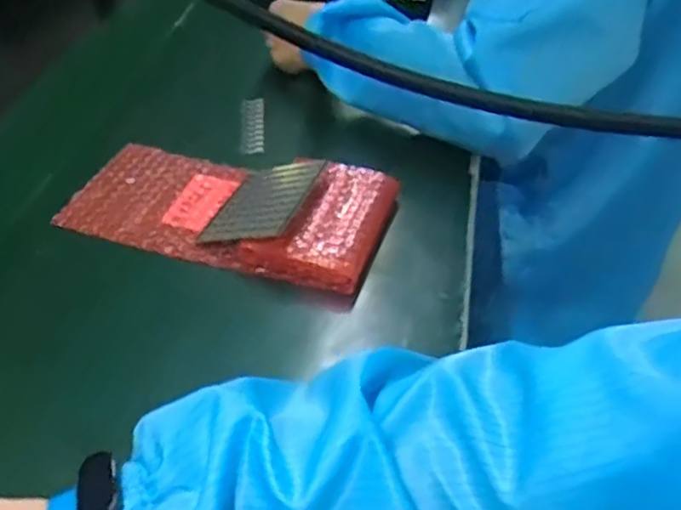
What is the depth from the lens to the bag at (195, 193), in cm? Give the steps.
Opposite edges: (103, 166), (381, 243)
Actual size across the line of sight ≈ 24.5 cm
Size in pixels = √((381 - 103)² + (243 - 166)²) = 288 px
Focal length ≈ 660 px
Distance = focal length · actual size / size in pixels = 660 · 24.5 / 288 = 56.1 cm
